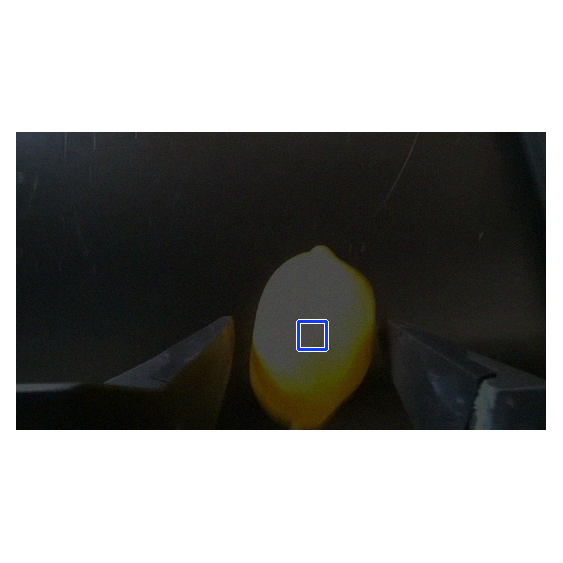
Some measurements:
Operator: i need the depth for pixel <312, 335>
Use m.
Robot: ~0.096 metres
